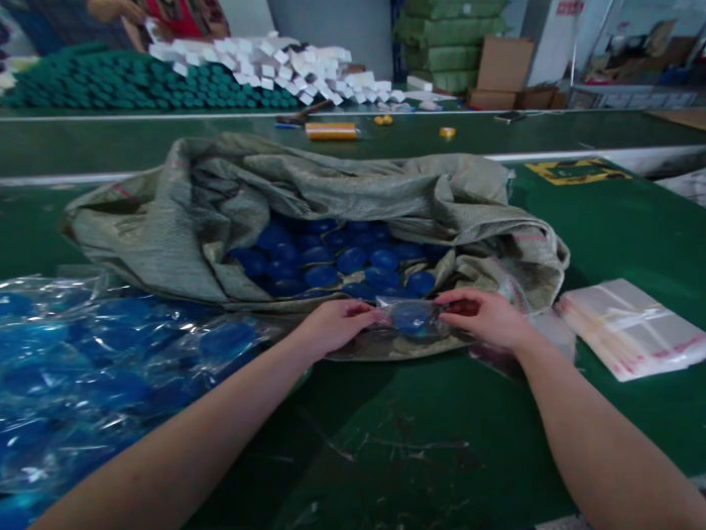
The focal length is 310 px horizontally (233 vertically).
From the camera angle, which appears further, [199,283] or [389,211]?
[389,211]

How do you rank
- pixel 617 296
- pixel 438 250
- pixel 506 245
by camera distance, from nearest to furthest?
pixel 617 296, pixel 506 245, pixel 438 250

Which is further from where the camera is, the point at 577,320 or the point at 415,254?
the point at 415,254

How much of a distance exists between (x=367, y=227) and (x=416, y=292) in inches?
8.80

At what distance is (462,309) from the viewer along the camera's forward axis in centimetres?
40.8

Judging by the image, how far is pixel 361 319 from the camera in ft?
1.22

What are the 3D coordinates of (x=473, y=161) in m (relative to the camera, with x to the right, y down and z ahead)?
(0.277, -0.315, 0.723)

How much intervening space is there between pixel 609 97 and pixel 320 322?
2.35 metres

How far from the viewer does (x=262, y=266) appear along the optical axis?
0.50 meters

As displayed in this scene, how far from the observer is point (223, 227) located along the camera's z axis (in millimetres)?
505

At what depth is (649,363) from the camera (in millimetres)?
279

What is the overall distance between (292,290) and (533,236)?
14.38 inches

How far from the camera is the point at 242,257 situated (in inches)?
19.73

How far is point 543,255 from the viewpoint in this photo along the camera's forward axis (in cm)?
39.5

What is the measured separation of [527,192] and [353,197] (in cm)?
48.1

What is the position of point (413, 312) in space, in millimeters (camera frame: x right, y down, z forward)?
(80, 84, 410)

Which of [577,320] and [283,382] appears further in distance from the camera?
[577,320]

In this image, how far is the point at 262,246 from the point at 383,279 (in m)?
0.21

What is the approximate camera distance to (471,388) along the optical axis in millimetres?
327

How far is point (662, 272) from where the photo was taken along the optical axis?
0.46 m

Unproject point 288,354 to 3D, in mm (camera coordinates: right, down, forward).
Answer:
(-65, 121, 331)

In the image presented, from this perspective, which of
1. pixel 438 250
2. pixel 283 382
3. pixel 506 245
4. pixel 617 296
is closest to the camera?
pixel 283 382

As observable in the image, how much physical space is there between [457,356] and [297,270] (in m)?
0.30
